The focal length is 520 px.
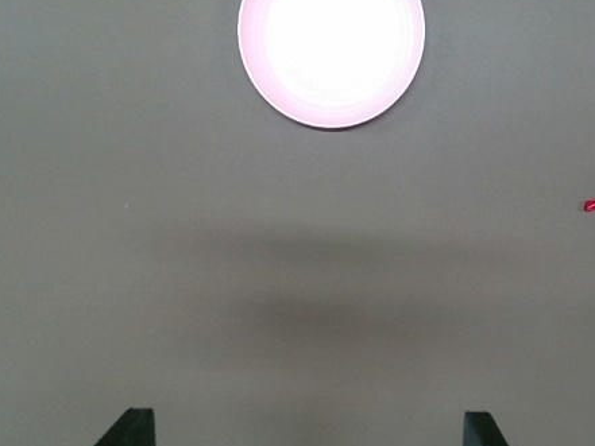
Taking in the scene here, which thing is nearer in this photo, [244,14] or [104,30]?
[244,14]

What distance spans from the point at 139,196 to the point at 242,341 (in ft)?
0.706

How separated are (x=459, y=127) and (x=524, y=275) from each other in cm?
19.2

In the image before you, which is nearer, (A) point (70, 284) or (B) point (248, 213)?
(B) point (248, 213)

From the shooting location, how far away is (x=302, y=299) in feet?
2.086

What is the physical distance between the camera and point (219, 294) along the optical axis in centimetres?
64.8

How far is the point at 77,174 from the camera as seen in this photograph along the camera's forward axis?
64.0 centimetres

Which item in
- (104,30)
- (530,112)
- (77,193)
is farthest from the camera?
(77,193)

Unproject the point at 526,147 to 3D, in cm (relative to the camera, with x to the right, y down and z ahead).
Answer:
(25.8, -8.5, 56.7)

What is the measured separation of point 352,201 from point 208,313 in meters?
0.226

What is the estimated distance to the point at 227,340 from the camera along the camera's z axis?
2.161ft

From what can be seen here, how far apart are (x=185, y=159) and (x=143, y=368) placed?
27.4cm

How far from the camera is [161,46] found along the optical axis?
23.51 inches

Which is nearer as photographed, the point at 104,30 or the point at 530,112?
the point at 530,112

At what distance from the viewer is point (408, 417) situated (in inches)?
25.56

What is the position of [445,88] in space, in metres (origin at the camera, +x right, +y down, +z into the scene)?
(0.164, -0.149, 0.566)

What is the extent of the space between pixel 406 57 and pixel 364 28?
5.4 centimetres

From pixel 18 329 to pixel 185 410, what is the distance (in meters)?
0.235

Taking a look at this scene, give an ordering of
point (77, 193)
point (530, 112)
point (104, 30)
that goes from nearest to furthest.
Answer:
1. point (530, 112)
2. point (104, 30)
3. point (77, 193)

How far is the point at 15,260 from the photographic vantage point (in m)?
0.673

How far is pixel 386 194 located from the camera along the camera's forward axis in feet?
1.961

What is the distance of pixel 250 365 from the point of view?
0.661 m

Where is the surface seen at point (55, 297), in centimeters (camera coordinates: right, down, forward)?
(-29.9, 9.2, 67.6)
